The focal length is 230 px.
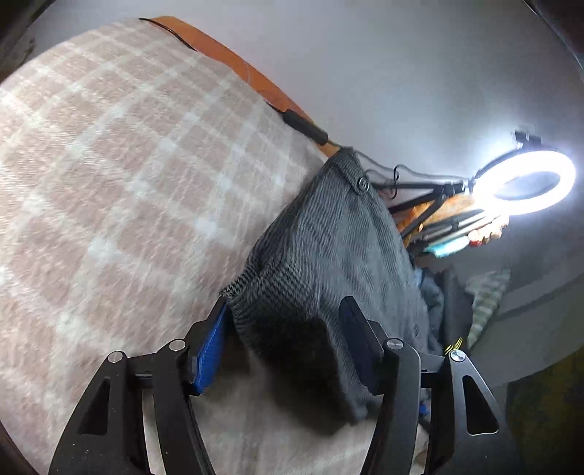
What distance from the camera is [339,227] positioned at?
18.5 cm

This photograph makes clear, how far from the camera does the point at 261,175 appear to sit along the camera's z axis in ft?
0.52

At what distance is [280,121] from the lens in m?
0.21

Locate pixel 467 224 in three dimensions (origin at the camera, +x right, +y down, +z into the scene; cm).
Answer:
(42.2, -4.4, 39.5)

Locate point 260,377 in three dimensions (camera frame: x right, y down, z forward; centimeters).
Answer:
(-1.4, 7.4, 10.7)

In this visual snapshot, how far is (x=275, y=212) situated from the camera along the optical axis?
15.5cm

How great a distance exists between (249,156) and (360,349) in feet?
0.47

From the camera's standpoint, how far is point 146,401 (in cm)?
6.0

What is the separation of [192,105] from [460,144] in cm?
41.5

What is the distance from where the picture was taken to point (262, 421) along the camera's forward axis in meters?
0.10

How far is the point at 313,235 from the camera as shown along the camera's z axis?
147mm

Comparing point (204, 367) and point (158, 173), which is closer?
point (204, 367)

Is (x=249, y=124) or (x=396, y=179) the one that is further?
(x=396, y=179)

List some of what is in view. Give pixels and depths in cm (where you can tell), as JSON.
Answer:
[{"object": "pants", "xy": [329, 256], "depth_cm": 15.3}, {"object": "plaid blanket", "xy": [120, 190], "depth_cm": 8.0}, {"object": "ring light", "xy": [526, 183]}]

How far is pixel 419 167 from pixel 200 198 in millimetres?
390

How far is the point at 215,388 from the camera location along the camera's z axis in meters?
0.09

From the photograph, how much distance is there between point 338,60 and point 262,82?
11.6 centimetres

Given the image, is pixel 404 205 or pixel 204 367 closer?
pixel 204 367
